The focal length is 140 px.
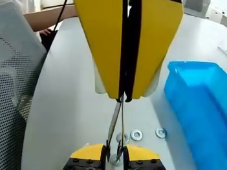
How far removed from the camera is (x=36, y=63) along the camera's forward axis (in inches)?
10.35

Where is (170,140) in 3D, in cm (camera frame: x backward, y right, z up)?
(-15.7, 7.5, -7.2)

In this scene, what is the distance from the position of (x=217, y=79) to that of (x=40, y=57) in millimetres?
375

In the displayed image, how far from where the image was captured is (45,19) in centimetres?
43.6

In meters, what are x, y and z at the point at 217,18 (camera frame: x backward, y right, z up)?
(-2.106, 2.306, 1.479)

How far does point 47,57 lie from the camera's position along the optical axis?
0.277 metres

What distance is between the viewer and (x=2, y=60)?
0.581 feet

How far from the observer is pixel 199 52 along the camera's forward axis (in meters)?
0.339

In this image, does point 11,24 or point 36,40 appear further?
point 36,40

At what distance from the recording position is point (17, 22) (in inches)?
8.33

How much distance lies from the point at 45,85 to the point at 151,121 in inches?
7.11

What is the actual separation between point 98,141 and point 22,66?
0.659ft

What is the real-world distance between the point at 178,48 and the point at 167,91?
0.645ft

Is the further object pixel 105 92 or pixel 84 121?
pixel 84 121

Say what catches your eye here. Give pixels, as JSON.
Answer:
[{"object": "tweezers", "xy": [114, 120]}]

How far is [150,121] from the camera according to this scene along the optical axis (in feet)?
0.584

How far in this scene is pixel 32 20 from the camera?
0.419 metres

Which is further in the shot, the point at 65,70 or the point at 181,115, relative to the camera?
the point at 65,70
